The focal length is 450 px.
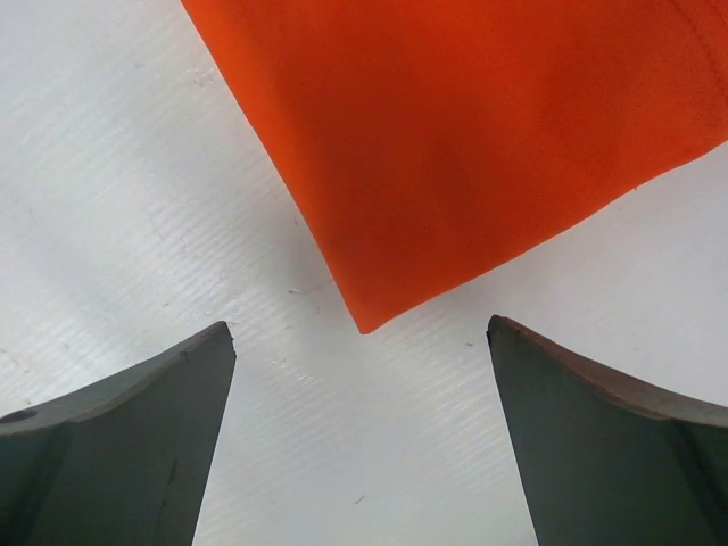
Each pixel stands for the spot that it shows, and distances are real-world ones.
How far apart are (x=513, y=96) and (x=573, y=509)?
0.478ft

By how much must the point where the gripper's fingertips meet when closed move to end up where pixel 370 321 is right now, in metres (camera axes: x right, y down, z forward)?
(0.004, 0.000, 0.047)

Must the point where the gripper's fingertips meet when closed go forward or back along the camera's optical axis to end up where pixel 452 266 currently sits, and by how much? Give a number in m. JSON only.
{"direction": "forward", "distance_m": 0.040}

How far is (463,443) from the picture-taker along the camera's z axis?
0.754 ft

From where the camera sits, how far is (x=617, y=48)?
16.6 cm

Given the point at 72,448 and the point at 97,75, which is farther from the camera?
the point at 97,75

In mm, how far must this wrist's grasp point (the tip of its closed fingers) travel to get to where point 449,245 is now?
62

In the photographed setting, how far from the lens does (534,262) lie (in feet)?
0.671

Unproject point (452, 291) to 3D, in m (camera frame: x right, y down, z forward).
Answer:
(0.041, 0.005, 0.207)

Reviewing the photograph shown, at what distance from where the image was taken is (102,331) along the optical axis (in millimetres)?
210

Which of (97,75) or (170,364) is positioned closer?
(170,364)

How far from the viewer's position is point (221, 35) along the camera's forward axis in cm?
16.3

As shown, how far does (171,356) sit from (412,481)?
17.1 cm

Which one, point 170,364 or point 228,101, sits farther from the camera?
point 228,101

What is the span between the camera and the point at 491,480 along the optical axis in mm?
235

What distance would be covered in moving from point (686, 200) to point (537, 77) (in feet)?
0.325

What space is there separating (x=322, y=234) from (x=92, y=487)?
0.130 meters

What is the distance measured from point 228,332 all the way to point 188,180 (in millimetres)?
85

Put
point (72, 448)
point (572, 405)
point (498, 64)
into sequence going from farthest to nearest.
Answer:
1. point (498, 64)
2. point (572, 405)
3. point (72, 448)

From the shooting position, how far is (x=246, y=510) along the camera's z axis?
0.238 meters

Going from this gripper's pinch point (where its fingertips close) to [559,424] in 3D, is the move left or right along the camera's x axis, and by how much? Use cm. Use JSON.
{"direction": "right", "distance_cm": 4.5}

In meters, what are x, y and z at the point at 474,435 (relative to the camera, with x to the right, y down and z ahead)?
(0.057, 0.080, 0.229)

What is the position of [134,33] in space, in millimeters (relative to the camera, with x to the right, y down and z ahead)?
(-93, -100, 177)

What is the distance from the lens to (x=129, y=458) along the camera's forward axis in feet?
0.272

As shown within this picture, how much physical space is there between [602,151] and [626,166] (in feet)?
0.041

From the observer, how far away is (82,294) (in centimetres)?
20.5

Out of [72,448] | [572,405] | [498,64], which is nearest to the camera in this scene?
[72,448]
